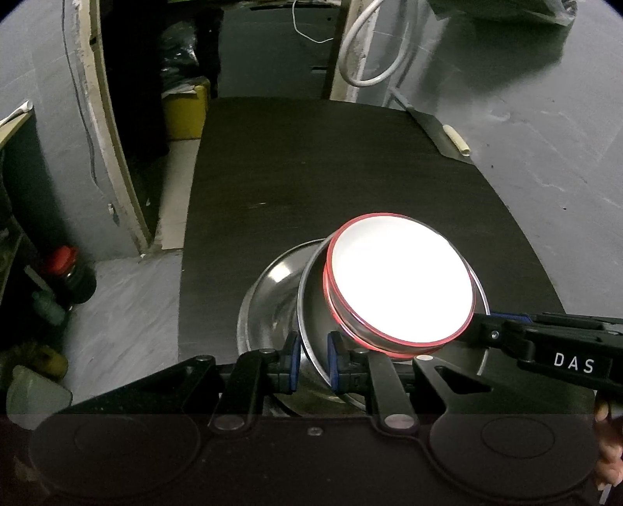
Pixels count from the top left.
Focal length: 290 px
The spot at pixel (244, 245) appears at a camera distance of 26.9 cm.
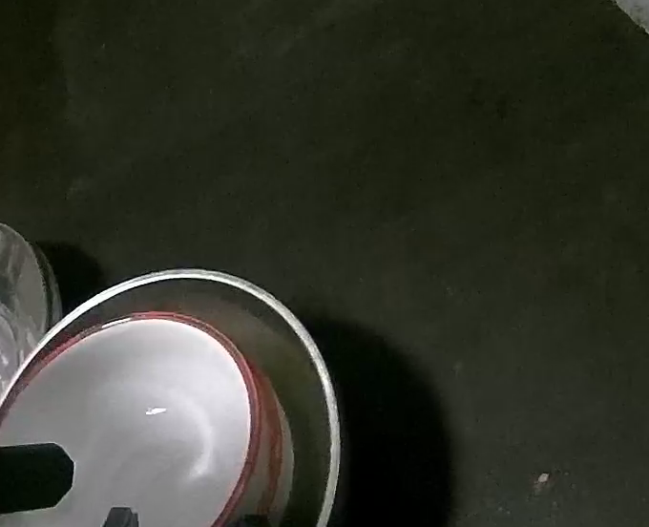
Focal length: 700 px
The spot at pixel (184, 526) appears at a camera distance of 14.9 cm.
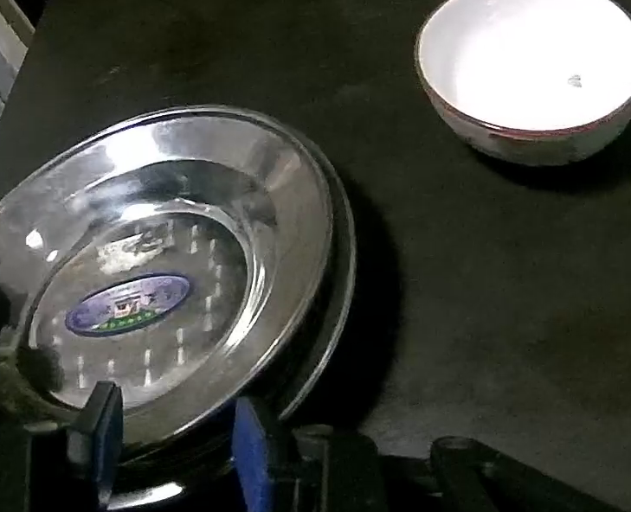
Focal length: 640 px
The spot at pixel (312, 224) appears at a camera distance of 18.1 cm.
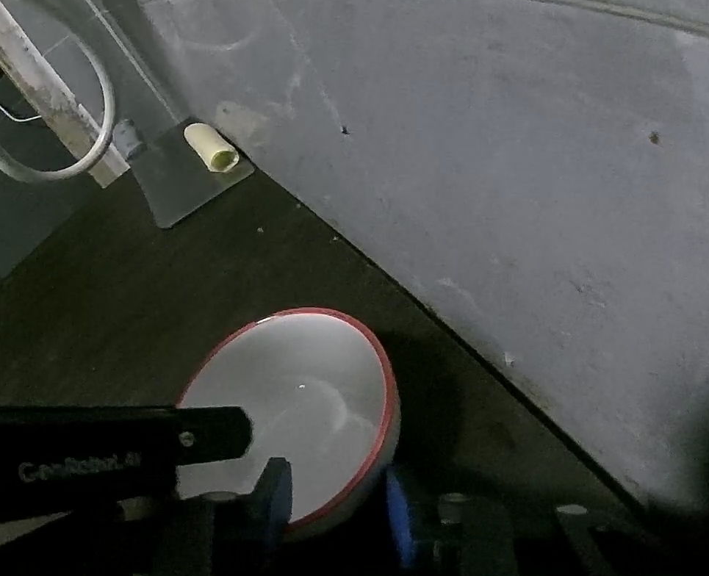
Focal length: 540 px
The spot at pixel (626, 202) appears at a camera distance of 7.0 cm.
